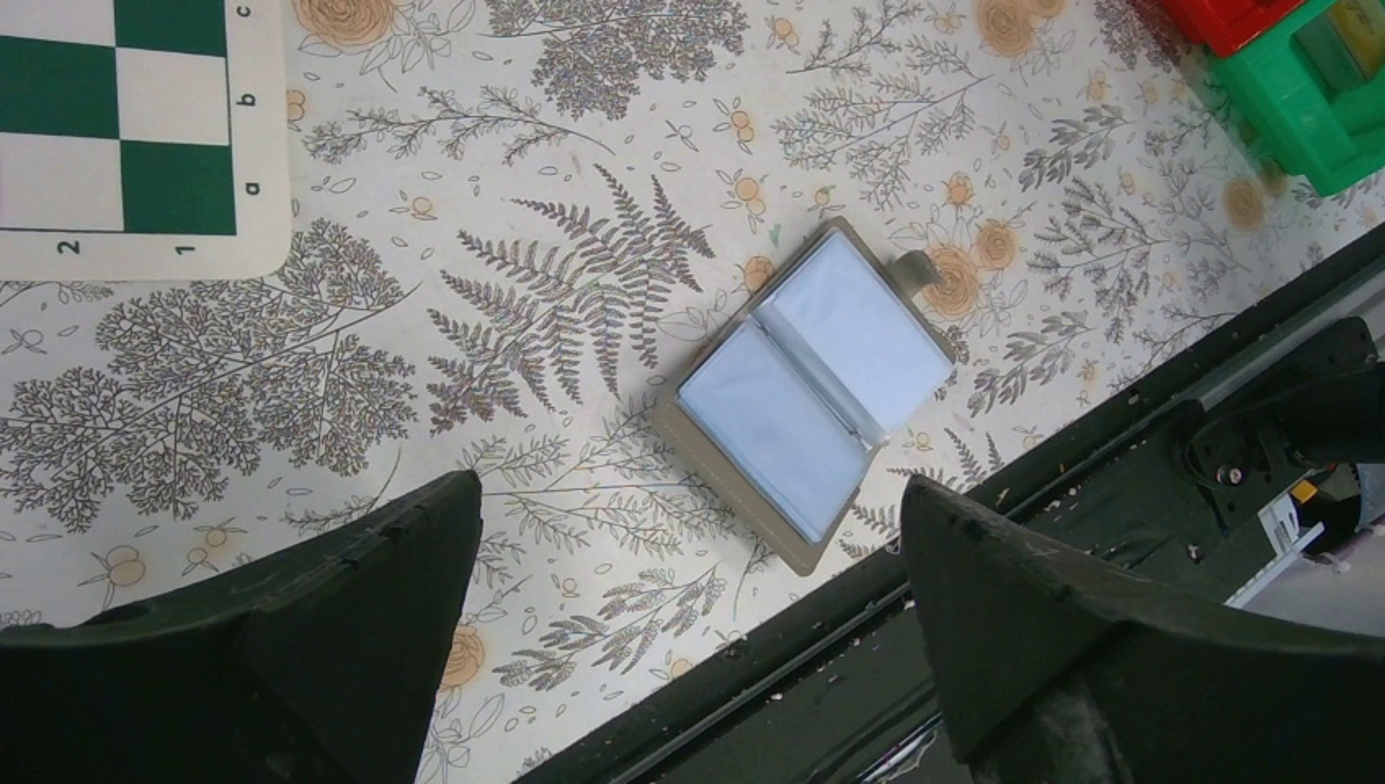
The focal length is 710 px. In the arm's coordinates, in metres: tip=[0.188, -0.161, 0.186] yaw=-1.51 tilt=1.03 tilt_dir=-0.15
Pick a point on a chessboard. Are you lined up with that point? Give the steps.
Chessboard: pixel (141, 80)
Going straight down, the gripper lands at: (562, 485)
Error right in the image ≈ -0.170 m
Error up in the image ≈ 0.157 m
Image right, in the arm's axes = (cos(yaw), sin(yaw)) = (cos(-1.51), sin(-1.51)) = (0.061, -0.998)
Image up, in the arm's axes = (-sin(yaw), cos(yaw)) = (0.998, 0.061)
Move = error right * image right + error up * image up = -0.170 * (0.061, -0.998) + 0.157 * (0.998, 0.061) = (0.146, 0.179) m
New position = tip + move = (0.188, -0.161) + (0.146, 0.179) = (0.334, 0.018) m
Distance to move = sqrt(0.146^2 + 0.179^2) = 0.231 m
Lined up (within 0.02 m)? 0.231 >= 0.02, so no
